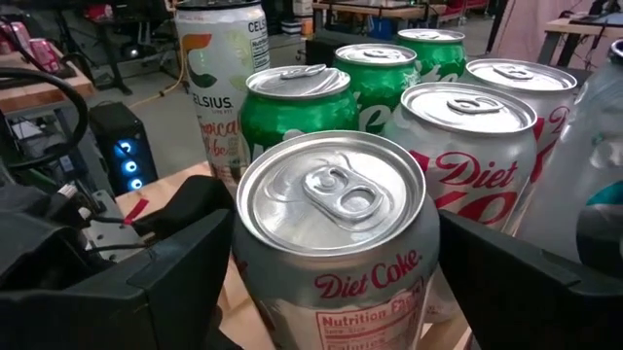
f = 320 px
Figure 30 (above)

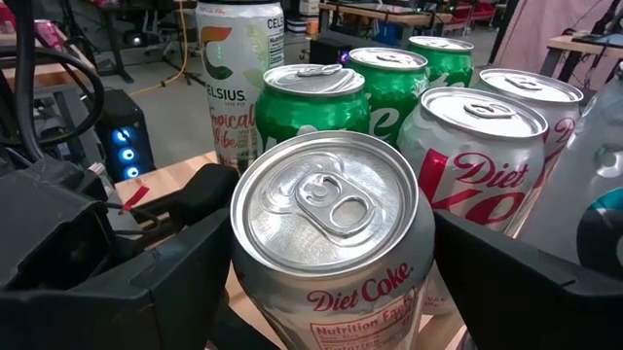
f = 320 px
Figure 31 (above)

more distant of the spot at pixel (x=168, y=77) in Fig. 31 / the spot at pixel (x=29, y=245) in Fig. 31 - The spot at pixel (x=168, y=77) in Fig. 31
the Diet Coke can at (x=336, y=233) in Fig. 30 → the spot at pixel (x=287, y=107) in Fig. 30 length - 8.5 cm
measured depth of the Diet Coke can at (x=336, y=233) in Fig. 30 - 7.9 cm
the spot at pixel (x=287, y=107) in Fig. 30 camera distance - 14.9 cm
